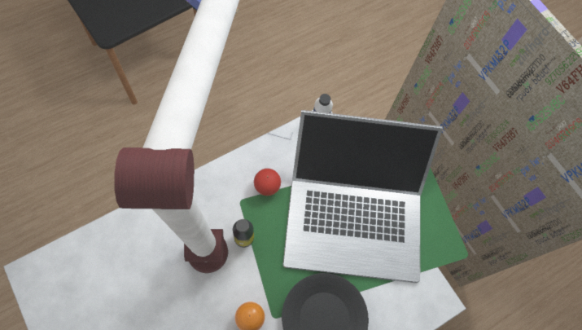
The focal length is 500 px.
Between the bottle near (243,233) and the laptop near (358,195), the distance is 1 ft.
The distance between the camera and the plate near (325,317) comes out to 4 ft.
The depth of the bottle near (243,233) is 4 ft.
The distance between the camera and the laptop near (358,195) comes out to 4 ft.
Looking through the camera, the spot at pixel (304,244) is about 4 ft away.
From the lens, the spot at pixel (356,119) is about 4 ft away.
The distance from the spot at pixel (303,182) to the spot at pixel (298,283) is 1 ft.
